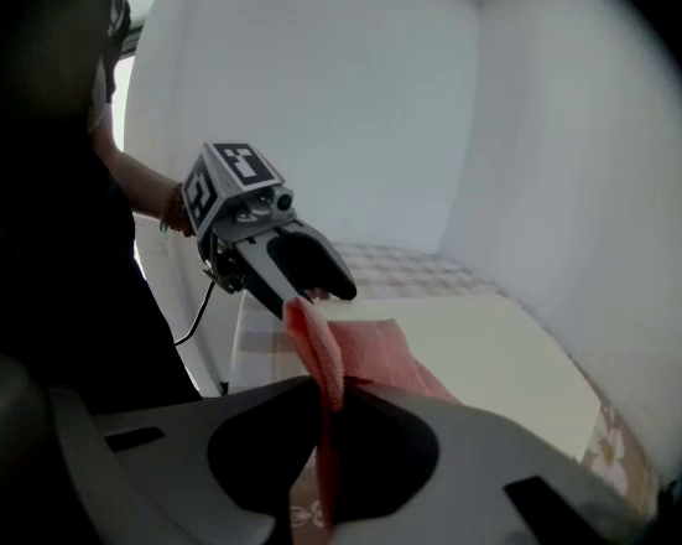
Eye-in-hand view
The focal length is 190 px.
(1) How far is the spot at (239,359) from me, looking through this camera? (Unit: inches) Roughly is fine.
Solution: approx. 7 in
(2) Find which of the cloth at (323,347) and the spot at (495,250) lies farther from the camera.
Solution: the spot at (495,250)
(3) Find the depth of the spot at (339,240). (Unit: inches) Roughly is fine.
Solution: approx. 25 in
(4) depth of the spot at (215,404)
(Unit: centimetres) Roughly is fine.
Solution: approx. 6 cm
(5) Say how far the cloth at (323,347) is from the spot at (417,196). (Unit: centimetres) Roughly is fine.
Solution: approx. 69 cm
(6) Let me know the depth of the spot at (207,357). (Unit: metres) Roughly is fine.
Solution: approx. 0.68 m
